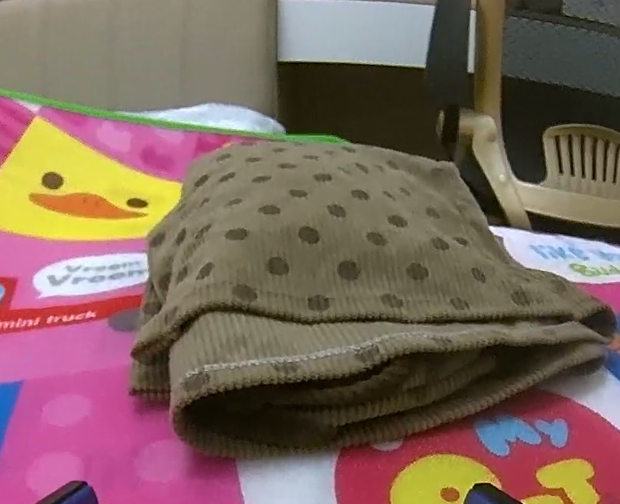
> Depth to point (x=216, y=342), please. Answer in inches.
8.1
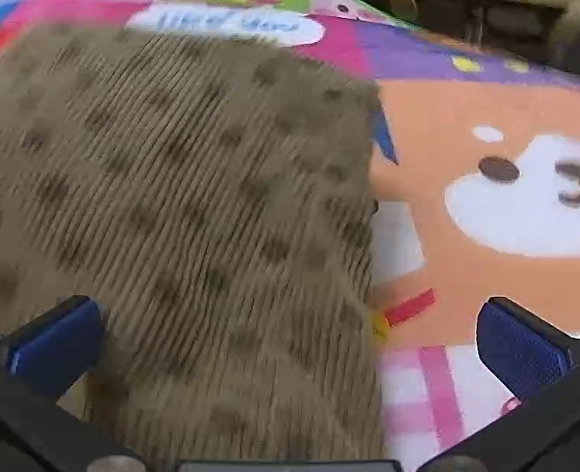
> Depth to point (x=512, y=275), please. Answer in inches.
8.6
